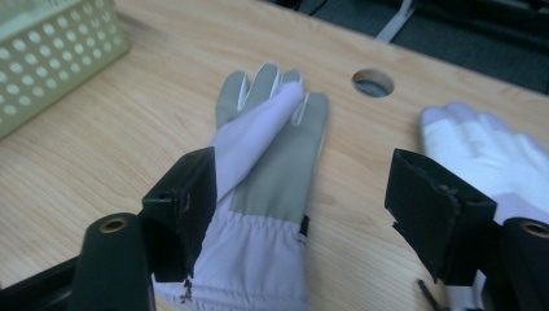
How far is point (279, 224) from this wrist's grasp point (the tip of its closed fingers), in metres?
0.104

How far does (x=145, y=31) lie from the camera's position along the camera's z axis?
38.8cm

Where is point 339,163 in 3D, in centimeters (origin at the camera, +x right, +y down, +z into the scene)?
(6.3, 0.8, 27.2)

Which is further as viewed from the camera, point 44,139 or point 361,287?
point 44,139

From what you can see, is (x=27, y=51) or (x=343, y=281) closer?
(x=343, y=281)

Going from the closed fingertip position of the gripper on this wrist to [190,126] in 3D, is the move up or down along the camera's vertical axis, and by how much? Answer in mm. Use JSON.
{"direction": "up", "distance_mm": 37}

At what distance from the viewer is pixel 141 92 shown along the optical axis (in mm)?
322

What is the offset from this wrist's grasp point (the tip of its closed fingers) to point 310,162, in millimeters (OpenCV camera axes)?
(23, 0, 133)

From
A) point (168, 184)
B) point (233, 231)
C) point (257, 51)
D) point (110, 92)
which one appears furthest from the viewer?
point (257, 51)

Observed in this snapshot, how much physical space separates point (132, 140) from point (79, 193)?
67 mm

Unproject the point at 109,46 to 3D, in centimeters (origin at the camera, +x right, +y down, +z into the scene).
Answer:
(-19.7, -13.1, 33.5)

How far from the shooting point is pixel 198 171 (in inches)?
3.21

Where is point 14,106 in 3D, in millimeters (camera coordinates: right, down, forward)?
(-257, -48, 277)

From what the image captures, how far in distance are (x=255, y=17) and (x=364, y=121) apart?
0.770ft

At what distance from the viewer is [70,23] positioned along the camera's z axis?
0.939ft

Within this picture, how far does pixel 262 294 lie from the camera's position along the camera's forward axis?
0.578ft

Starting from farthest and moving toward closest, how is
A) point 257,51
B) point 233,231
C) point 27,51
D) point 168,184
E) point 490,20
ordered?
point 490,20 > point 257,51 > point 27,51 > point 233,231 > point 168,184

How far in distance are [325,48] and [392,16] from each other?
1.425 metres

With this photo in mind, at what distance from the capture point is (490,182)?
0.217m

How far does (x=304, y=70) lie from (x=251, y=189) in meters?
0.188

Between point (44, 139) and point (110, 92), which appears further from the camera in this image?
point (110, 92)

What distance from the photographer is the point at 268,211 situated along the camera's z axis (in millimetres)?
213

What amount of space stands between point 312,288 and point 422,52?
4.701ft

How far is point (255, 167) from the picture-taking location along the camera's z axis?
0.797ft

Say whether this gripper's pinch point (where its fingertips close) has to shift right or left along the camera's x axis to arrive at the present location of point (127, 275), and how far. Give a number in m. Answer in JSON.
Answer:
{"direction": "left", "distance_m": 0.035}

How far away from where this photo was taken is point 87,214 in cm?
24.1

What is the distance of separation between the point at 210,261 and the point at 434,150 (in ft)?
0.680
